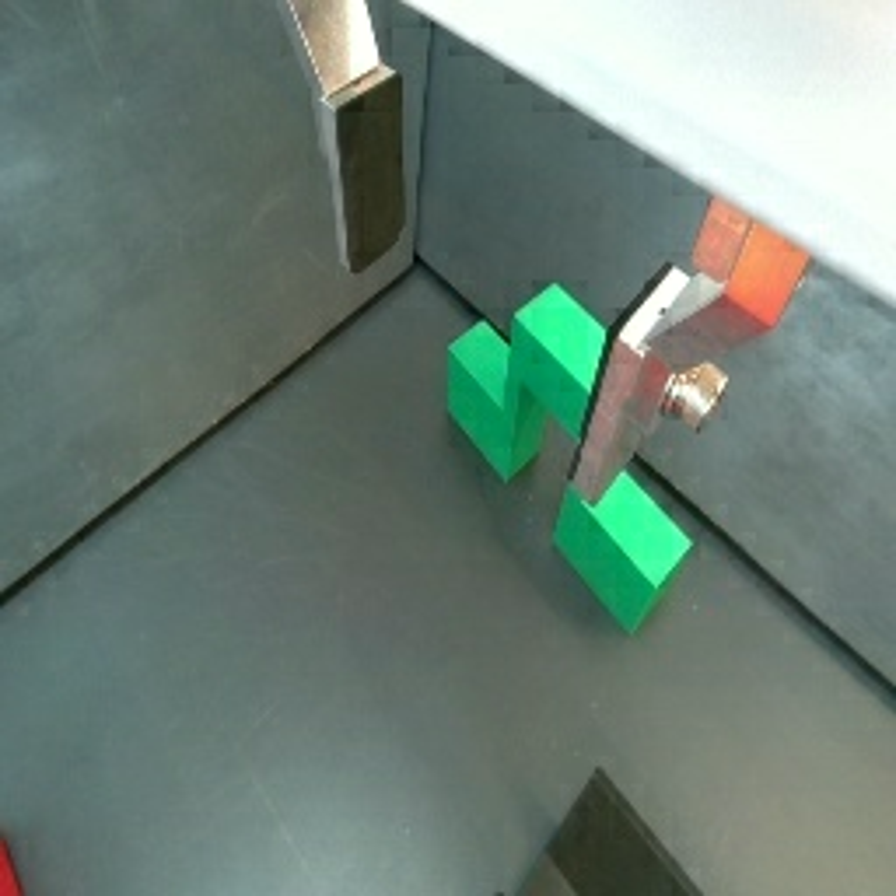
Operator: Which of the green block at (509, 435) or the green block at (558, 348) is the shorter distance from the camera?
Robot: The green block at (558, 348)
